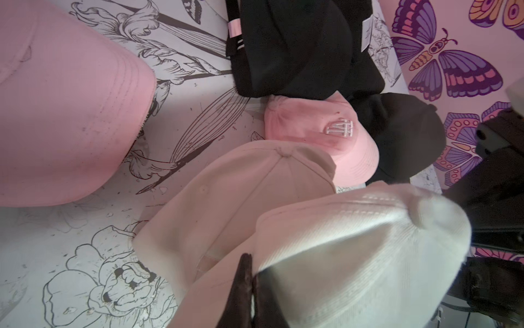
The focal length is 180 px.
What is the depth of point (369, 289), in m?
0.086
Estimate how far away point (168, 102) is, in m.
0.208
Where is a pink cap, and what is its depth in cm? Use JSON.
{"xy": [321, 123], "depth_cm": 29.1}
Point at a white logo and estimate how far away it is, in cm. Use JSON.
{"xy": [341, 126], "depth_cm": 28.6}
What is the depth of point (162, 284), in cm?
18.0
